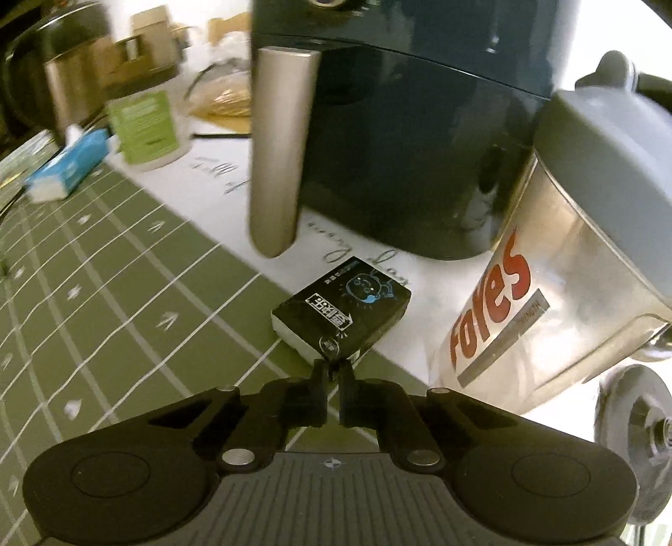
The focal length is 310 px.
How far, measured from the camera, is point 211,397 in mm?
92

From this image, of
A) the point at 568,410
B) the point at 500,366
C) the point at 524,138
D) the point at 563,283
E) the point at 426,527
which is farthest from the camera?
the point at 568,410

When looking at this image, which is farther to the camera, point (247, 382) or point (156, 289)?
point (156, 289)

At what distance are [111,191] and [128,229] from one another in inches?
3.46

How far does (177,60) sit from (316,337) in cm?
33.5

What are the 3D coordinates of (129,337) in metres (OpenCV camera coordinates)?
(-0.136, 0.031, 0.179)

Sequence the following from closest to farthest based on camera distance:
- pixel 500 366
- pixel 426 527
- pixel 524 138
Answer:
pixel 426 527
pixel 500 366
pixel 524 138

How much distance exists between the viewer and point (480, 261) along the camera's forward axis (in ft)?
0.766

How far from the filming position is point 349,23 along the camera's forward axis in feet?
0.379

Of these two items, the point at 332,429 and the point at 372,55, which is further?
the point at 332,429

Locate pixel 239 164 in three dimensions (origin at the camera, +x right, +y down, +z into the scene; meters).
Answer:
(-0.097, -0.132, 0.301)

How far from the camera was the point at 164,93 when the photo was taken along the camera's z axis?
0.245m

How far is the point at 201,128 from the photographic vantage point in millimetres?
354

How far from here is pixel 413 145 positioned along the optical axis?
15.7cm

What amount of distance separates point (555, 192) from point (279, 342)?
16.3 cm

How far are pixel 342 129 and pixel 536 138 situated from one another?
12.0 cm

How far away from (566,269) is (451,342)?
0.091m

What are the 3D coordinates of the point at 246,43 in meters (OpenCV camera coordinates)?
(-0.128, -0.370, 0.351)

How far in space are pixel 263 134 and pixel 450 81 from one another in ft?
0.324

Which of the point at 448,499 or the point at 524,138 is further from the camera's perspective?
the point at 524,138

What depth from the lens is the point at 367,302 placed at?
6.25 inches

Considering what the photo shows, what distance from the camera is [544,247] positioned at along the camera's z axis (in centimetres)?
7.8

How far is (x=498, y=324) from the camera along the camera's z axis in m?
0.109
